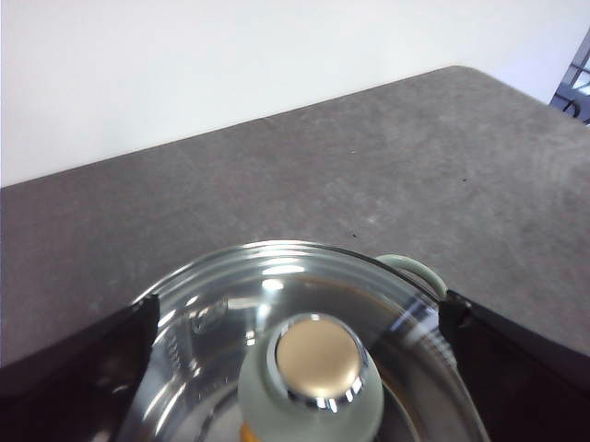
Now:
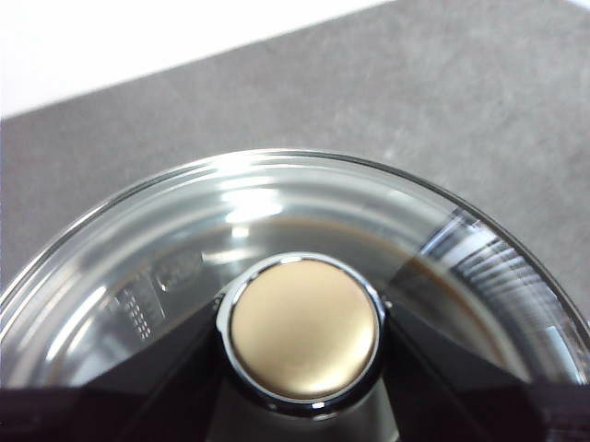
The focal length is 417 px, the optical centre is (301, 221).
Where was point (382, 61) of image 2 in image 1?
[365, 140]
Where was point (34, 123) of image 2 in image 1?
[65, 184]
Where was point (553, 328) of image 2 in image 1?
hidden
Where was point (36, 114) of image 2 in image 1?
[66, 176]
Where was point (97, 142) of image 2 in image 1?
[121, 202]
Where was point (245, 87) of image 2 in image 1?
[250, 158]
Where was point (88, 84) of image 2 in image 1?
[113, 151]
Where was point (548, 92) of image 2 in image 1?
[505, 171]
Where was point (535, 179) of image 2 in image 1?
[493, 245]
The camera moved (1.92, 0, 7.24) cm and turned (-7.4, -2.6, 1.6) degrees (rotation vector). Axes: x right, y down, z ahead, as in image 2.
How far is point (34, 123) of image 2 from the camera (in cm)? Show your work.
In image 1: (65, 184)
Lens distortion: small
Corrected for the turn = (65, 184) rotated by (7.4, 2.6, -1.6) degrees = (84, 137)
Parallax in x = 84 − 34 = 50 px
Pixels from centre = 84 − 301 = -217 px
Depth = (focal length × move right − pixels from centre × move ahead) / parallax = (417 × 1.92 − (-217) × 7.24) / 50 = (800.64 − (-1571.08)) / 50 = 2371.72 / 50 = 47.4 cm
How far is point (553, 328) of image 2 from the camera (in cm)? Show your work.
In image 1: hidden, so can't triangulate
Estimated depth ≈ 14.9 cm
